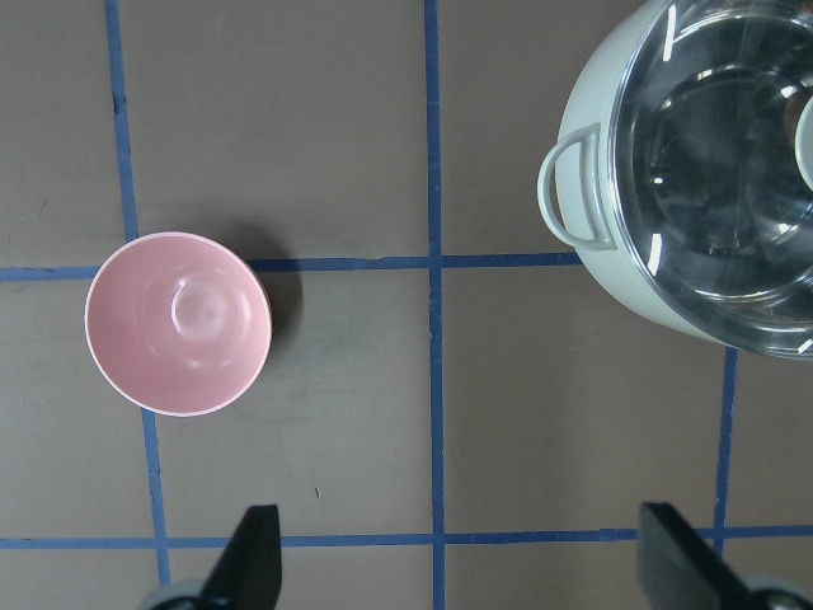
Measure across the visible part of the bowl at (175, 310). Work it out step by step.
Real size ≈ 13.3 cm
Edges: (178, 233), (178, 414)
Size in the image = 414 - 233 = 181 px
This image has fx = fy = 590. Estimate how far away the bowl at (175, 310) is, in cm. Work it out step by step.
Depth = focal length · real size / size in the image = 590 · 13.3 / 181 = 43.4 cm
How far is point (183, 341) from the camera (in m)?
0.471
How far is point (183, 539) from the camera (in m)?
0.509
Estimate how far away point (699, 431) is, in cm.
48.7
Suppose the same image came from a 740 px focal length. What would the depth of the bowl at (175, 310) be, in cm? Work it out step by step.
Depth = focal length · real size / size in the image = 740 · 13.3 / 181 = 54.4 cm
